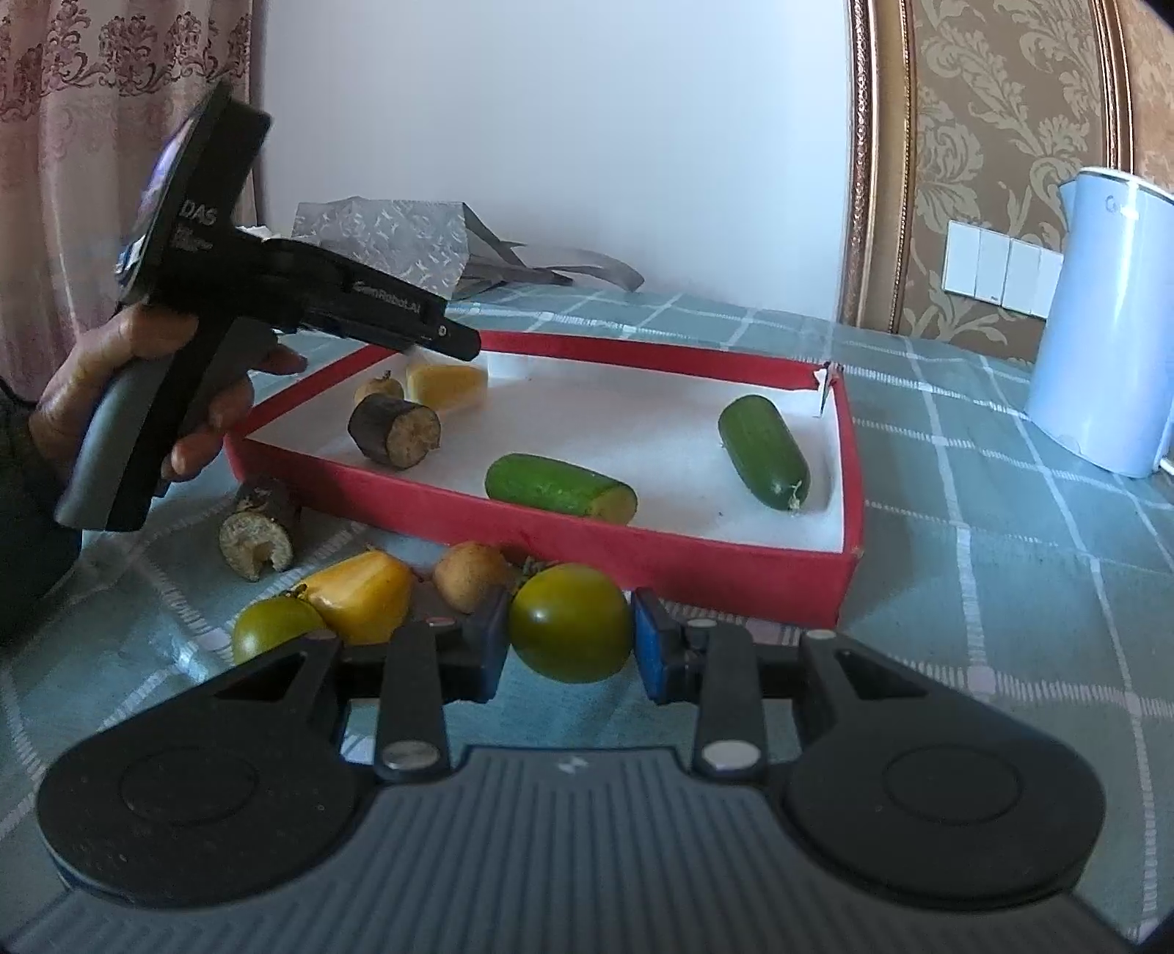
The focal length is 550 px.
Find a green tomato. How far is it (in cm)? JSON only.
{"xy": [569, 617], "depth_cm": 12.5}
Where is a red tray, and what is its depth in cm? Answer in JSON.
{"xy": [800, 588], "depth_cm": 17.1}
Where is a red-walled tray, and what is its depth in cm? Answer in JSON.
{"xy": [764, 581], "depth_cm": 17.4}
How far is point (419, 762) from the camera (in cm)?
5.5
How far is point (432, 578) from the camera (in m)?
0.193
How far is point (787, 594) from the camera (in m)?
0.174
